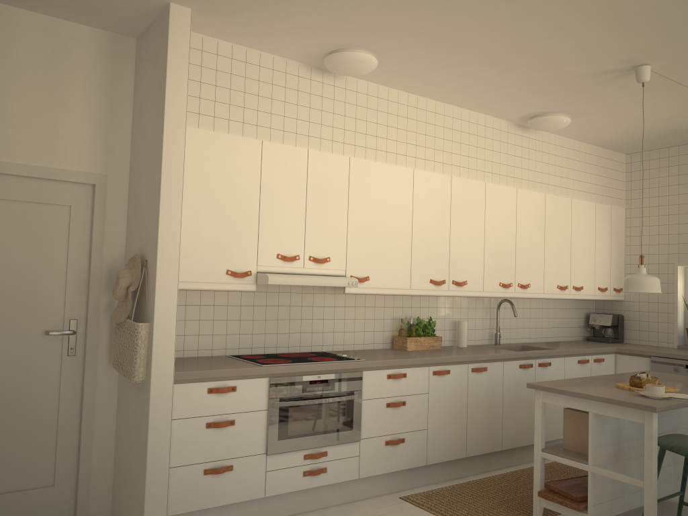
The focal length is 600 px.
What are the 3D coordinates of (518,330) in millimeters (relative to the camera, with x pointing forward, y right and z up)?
(5695, 1667, -739)

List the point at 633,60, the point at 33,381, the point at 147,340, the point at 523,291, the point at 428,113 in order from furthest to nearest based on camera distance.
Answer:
the point at 523,291
the point at 428,113
the point at 633,60
the point at 33,381
the point at 147,340

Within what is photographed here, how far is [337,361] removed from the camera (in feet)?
12.6

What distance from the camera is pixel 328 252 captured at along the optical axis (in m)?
4.06

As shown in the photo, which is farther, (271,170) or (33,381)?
(271,170)

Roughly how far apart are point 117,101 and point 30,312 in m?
1.34

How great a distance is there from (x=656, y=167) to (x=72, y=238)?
5.41m

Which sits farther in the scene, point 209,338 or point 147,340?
point 209,338

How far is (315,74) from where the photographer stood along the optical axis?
13.3 feet

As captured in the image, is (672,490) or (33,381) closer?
(33,381)

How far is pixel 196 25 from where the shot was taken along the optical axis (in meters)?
3.46

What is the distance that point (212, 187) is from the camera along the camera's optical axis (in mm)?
3586

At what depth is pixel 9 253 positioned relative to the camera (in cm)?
328

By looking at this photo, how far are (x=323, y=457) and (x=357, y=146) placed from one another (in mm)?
2112

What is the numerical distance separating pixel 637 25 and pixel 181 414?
3.27m

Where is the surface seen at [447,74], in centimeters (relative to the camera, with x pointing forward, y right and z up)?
(410, 71, 124)

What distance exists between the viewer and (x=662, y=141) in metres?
5.69

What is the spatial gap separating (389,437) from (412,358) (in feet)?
1.82

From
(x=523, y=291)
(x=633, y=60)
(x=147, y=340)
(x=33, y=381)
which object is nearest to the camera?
(x=147, y=340)

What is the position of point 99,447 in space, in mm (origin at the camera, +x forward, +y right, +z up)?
(3498, -1434, -1136)

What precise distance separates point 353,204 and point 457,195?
1.05 meters

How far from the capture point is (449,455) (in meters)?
4.36

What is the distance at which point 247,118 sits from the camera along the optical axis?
3741 millimetres
